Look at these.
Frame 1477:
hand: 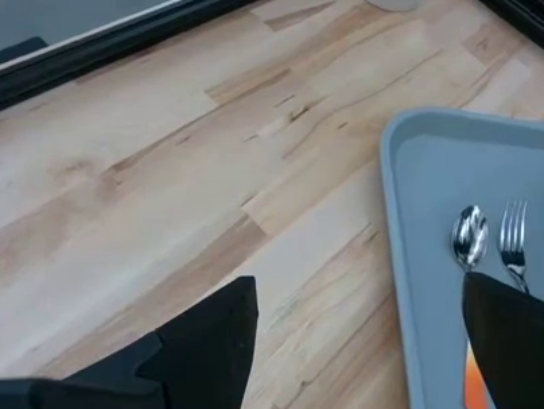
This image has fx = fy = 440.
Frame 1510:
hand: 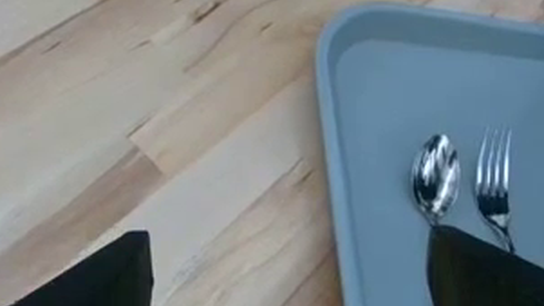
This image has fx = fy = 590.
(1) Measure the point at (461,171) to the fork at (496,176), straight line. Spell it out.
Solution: Three centimetres
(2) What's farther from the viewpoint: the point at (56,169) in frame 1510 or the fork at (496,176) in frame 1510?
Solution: The fork at (496,176) in frame 1510
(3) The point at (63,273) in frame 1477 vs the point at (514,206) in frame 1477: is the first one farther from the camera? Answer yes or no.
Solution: No
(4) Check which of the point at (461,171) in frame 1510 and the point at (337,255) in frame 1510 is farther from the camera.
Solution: The point at (461,171) in frame 1510
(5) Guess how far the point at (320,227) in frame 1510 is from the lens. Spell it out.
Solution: Thirty-seven centimetres
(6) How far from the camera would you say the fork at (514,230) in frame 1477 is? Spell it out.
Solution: Forty centimetres
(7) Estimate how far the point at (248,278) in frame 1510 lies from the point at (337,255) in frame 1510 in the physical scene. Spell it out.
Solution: Six centimetres
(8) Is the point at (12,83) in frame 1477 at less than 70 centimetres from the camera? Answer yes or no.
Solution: Yes
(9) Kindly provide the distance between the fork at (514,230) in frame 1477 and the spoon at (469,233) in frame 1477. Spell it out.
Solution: Seven centimetres
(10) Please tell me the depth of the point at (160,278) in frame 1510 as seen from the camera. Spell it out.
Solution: Thirty-three centimetres
